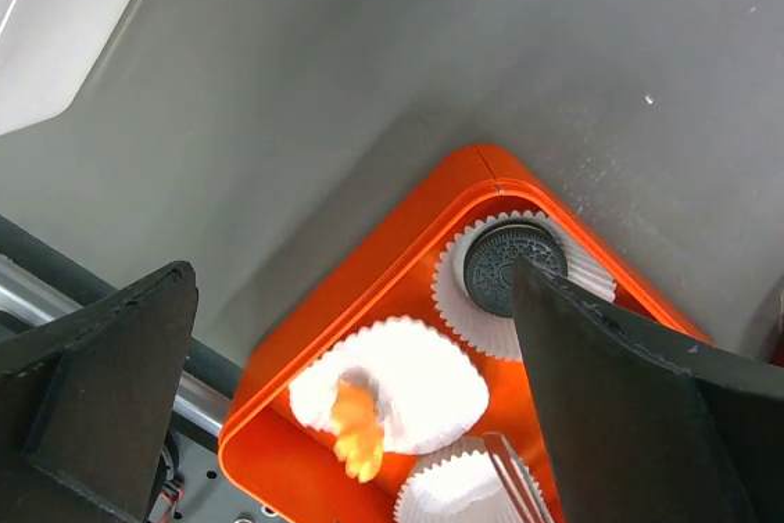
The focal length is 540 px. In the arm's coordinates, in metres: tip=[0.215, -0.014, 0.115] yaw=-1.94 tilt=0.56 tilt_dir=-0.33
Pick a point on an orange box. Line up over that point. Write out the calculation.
Orange box: pixel (279, 461)
Spot straight below the gripper: (359, 173)
Error right in the image ≈ -0.040 m
Error up in the image ≈ -0.141 m
Image right, in the arm's axes = (cos(yaw), sin(yaw)) = (cos(-1.94), sin(-1.94)) = (-0.361, -0.933)
Image up, in the arm's axes = (-sin(yaw), cos(yaw)) = (0.933, -0.361)
Move = error right × image right + error up × image up = -0.040 × (-0.361, -0.933) + (-0.141) × (0.933, -0.361) = (-0.117, 0.088) m
Target = tip + move = (0.215, -0.014) + (-0.117, 0.088) = (0.098, 0.074) m
Length of the move = √((-0.117)² + 0.088²) = 0.146 m
Lined up before moving (within 0.02 m)? 0.146 ≥ 0.02, so no
